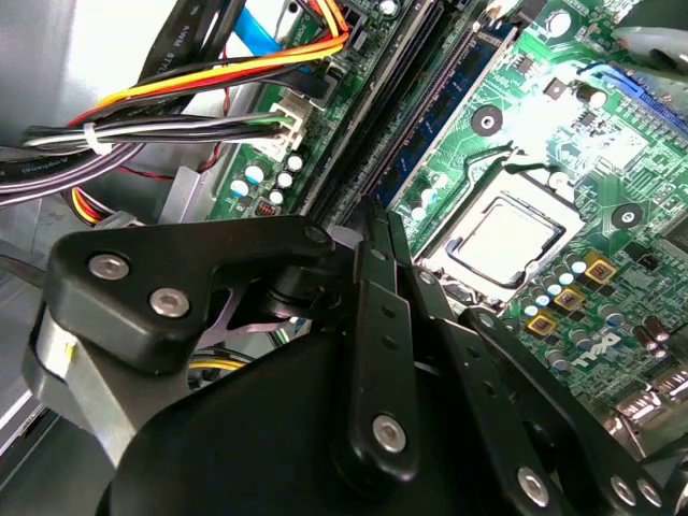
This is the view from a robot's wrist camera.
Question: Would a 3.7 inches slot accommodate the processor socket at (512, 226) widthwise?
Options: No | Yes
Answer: Yes

